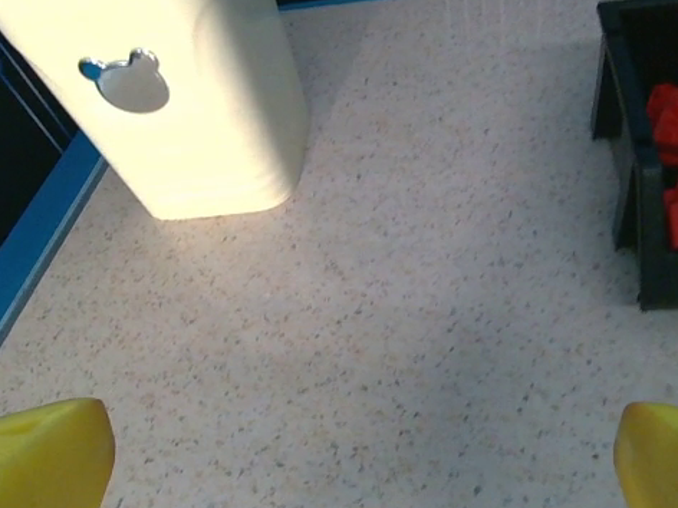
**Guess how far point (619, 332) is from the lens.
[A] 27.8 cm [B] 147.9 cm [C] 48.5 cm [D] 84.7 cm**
A

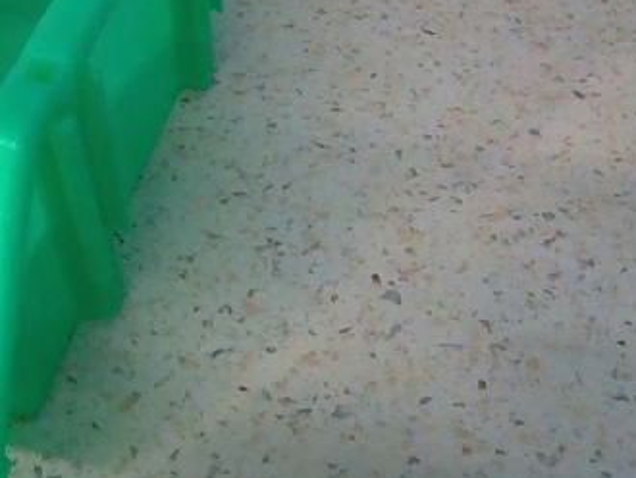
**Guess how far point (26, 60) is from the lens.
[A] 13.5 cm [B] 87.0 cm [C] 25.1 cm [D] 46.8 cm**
A

